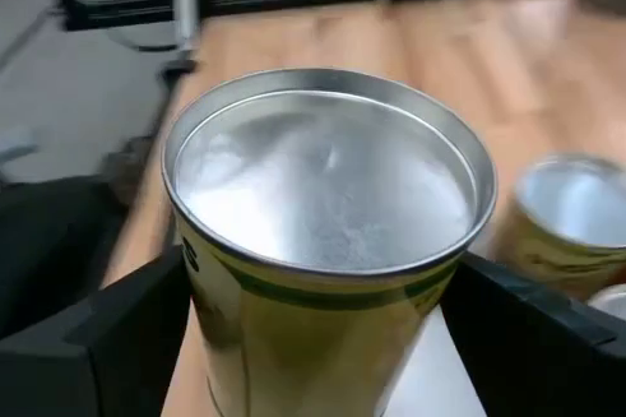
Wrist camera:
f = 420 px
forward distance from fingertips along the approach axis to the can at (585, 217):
0.104 metres
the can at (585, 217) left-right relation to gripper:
right
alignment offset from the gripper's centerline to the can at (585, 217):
0.152 metres to the right, 0.034 metres down
